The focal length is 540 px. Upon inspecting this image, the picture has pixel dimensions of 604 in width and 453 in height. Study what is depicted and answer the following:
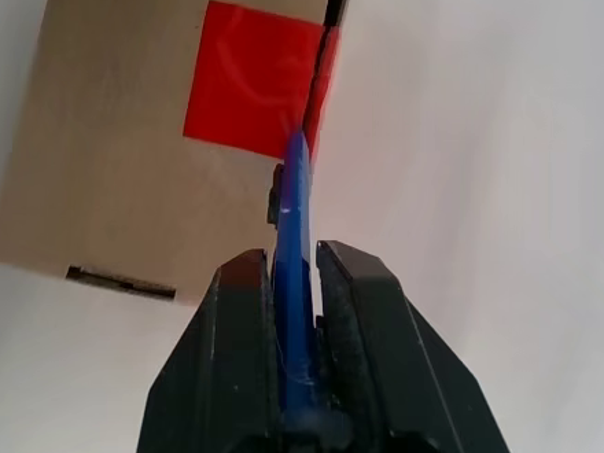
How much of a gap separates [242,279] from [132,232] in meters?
0.07

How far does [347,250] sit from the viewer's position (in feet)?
0.29

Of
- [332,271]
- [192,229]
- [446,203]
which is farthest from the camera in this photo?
[446,203]

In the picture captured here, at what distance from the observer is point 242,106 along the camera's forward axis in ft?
0.45

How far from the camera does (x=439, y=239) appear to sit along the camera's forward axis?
0.22m

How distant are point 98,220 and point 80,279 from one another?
0.052 feet

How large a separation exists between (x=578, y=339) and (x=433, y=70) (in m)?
0.12

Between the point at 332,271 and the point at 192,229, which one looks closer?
the point at 332,271

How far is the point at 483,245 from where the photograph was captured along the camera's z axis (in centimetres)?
22.0

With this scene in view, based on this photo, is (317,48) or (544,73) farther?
(544,73)

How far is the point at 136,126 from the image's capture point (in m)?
0.14

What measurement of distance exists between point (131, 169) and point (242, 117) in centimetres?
3.1

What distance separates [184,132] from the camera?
0.446ft

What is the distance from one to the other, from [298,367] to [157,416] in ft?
0.06

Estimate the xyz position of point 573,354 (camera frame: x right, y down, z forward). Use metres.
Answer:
(0.105, 0.050, 0.220)

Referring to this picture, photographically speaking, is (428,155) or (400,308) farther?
(428,155)

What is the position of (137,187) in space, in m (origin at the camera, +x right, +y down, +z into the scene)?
(-0.041, -0.010, 0.136)

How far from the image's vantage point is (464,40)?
223mm

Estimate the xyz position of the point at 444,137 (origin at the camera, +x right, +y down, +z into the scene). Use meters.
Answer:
(0.056, -0.035, 0.220)

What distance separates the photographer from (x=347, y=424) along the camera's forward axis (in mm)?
63

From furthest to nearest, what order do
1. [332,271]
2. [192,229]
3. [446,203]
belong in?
[446,203] → [192,229] → [332,271]

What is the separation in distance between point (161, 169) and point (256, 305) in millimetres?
76

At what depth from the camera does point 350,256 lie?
86 millimetres
